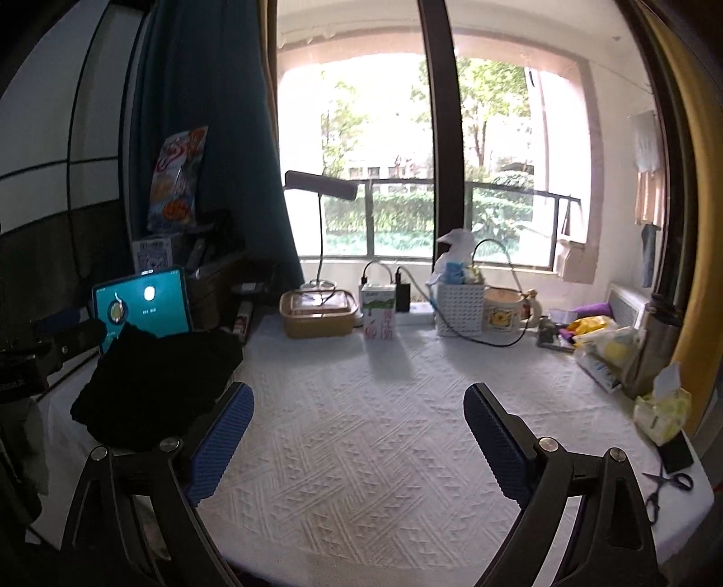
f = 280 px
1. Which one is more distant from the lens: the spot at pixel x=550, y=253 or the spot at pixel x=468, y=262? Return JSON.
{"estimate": "spot at pixel x=550, y=253"}
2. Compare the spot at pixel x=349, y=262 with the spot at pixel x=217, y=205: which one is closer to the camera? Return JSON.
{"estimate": "spot at pixel x=217, y=205"}
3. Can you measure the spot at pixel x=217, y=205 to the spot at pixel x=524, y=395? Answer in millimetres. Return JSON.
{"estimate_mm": 842}
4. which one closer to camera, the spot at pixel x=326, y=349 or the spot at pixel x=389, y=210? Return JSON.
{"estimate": "spot at pixel x=326, y=349"}
